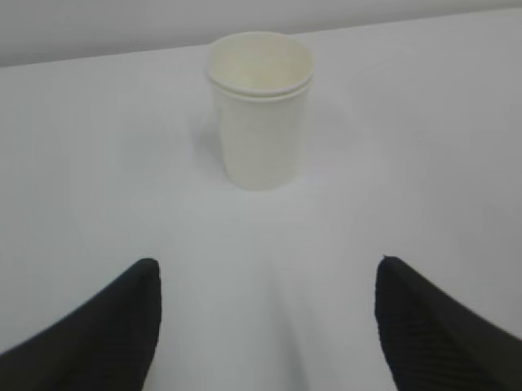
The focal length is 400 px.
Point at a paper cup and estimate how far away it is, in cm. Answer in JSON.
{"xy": [261, 109], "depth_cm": 23.0}
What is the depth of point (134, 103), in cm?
37.0
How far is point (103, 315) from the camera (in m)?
0.083
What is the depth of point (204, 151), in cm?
32.0
